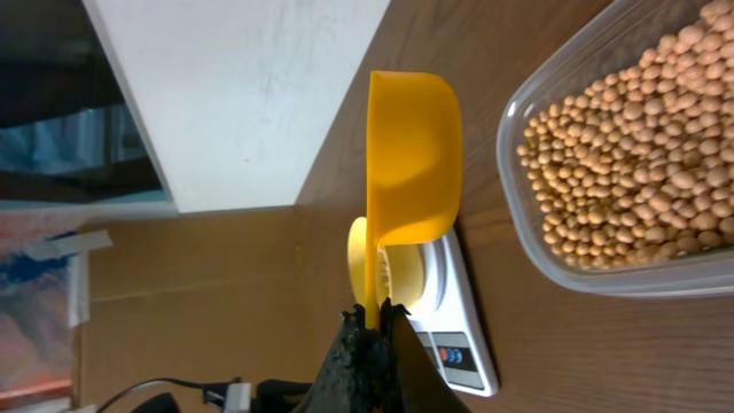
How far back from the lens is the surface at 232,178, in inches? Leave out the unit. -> 37.4
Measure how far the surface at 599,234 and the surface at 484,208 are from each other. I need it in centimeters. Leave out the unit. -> 16.7
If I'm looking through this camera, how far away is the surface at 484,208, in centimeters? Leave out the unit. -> 34.9
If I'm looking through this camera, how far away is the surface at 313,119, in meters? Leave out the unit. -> 0.746
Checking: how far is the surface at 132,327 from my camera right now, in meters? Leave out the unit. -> 0.984
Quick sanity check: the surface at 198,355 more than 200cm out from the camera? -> no
